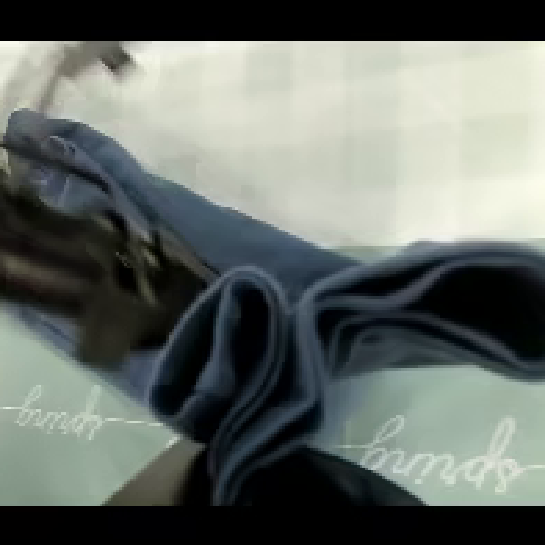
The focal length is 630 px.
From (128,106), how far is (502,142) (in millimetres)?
299

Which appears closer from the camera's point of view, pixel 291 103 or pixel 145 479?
pixel 145 479

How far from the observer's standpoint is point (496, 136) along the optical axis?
41.6cm

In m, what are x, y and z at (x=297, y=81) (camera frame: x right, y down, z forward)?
(0.018, -0.140, 0.478)

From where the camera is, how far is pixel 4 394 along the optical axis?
0.56 meters

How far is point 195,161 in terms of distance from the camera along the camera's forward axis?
507 millimetres

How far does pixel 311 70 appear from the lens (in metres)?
0.47

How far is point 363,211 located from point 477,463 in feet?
0.58

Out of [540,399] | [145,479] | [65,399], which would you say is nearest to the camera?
[145,479]

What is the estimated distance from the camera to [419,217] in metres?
0.43

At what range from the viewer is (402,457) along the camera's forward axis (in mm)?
413

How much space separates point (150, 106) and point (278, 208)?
0.495 feet

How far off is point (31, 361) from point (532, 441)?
0.41 metres

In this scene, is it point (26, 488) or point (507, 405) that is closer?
point (507, 405)

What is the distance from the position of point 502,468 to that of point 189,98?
1.159 feet

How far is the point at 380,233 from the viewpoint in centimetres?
43.8

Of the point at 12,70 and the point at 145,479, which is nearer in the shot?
the point at 145,479

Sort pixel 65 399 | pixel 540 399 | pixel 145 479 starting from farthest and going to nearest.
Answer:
pixel 65 399
pixel 540 399
pixel 145 479

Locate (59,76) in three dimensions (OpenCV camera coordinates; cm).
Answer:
(-19.4, -17.9, 57.5)

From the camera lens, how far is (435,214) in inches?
16.71

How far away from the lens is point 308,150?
46.8cm

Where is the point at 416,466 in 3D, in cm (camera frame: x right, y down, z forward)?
(9.2, 12.4, 40.8)

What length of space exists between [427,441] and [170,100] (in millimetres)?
328
